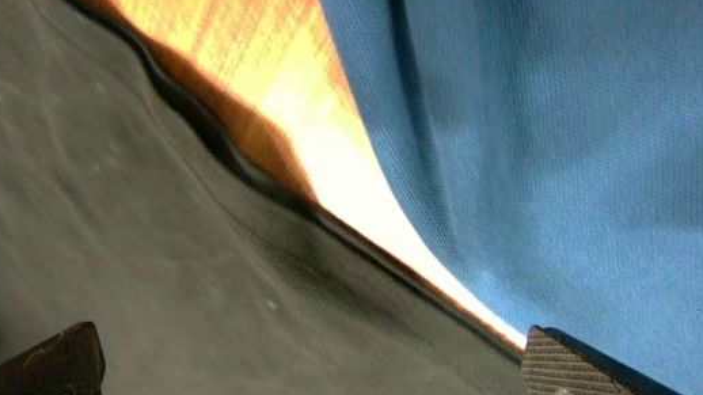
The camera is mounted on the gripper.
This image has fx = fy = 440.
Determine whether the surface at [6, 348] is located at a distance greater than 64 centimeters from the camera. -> no
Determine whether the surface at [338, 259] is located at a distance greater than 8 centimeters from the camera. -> yes
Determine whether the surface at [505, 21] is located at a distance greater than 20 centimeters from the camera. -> no
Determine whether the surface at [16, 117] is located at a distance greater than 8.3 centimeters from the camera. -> yes
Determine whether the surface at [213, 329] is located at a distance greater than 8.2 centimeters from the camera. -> yes
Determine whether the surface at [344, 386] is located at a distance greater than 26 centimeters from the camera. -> no
